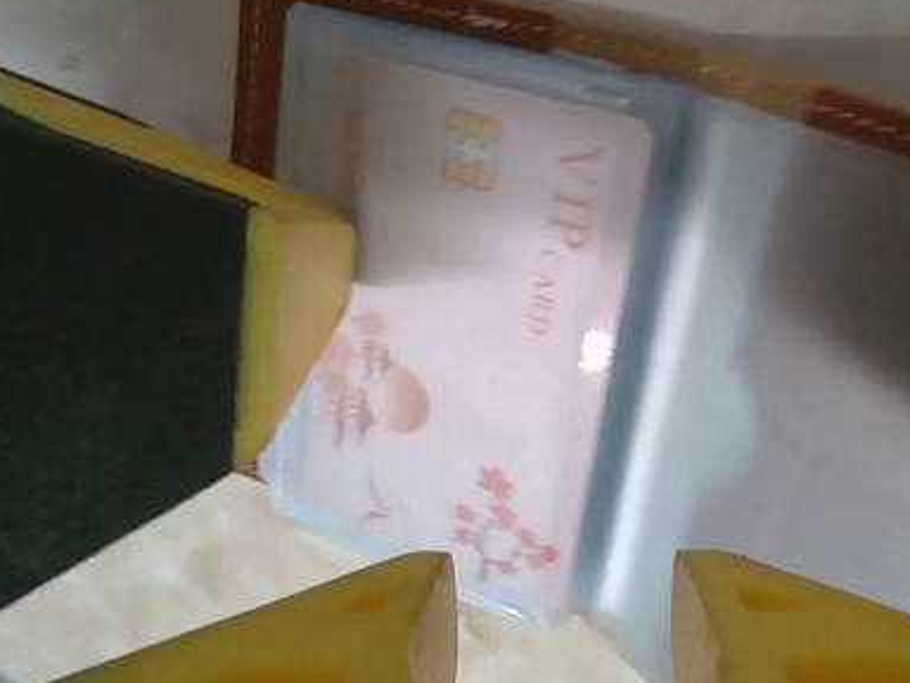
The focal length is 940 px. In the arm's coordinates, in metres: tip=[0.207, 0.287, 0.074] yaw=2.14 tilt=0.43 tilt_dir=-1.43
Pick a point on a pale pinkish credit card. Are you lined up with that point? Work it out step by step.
Pale pinkish credit card: pixel (489, 330)
Spot straight below the gripper: (697, 390)
Error right in the image ~ -0.034 m
Error up in the image ~ 0.005 m
Image right, in the arm's axes = (cos(yaw), sin(yaw)) = (cos(2.14), sin(2.14)) = (-0.539, 0.842)
Image up, in the arm's axes = (-sin(yaw), cos(yaw)) = (-0.842, -0.539)
Move = error right * image right + error up * image up = -0.034 * (-0.539, 0.842) + 0.005 * (-0.842, -0.539) = (0.014, -0.031) m
New position = tip + move = (0.207, 0.287) + (0.014, -0.031) = (0.221, 0.256) m
Length of the move = sqrt(0.014**2 + (-0.031)**2) = 0.034 m
Lined up (within 0.02 m)? 0.034 >= 0.02, so no
